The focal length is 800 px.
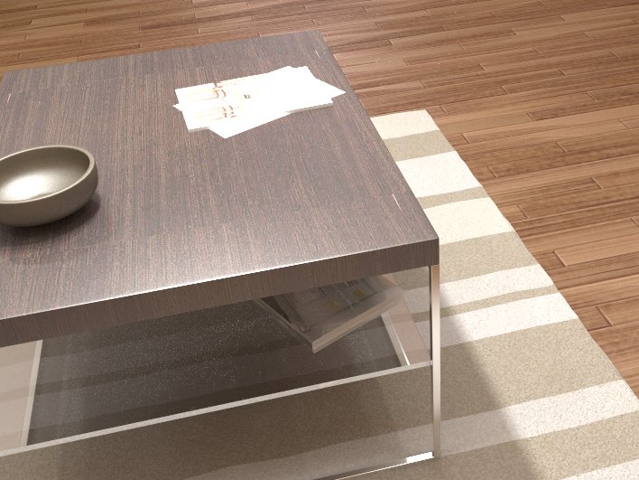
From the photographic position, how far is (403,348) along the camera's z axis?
61.5 inches

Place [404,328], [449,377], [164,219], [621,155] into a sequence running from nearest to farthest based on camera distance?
[164,219]
[404,328]
[449,377]
[621,155]

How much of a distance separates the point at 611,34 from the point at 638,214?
1523 mm

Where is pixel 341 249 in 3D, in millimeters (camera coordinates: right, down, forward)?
(38, 17, 1350)

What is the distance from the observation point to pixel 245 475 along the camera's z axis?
1674 millimetres

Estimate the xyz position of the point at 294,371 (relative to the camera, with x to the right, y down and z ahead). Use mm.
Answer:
(-47, 249, 1538)

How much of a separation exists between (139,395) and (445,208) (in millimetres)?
1235

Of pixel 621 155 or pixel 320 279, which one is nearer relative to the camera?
pixel 320 279

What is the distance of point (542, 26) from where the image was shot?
12.1 ft

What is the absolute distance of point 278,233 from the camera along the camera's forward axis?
1408mm

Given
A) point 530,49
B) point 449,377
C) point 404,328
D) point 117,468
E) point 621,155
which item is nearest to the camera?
point 404,328

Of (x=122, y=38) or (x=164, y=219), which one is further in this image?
(x=122, y=38)

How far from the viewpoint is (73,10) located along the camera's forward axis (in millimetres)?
4465

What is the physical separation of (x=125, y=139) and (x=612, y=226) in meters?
1.40

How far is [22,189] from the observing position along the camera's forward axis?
158 centimetres

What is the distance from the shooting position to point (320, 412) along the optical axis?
1805 millimetres

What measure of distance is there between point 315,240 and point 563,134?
1712 mm

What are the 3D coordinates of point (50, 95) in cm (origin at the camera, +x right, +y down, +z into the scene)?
(-66, -36, 201)

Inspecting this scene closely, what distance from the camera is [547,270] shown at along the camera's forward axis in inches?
85.1

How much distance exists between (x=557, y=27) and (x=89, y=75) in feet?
7.85

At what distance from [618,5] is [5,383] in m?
3.40

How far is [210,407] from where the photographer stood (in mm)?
1481

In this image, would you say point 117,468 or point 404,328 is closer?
point 404,328
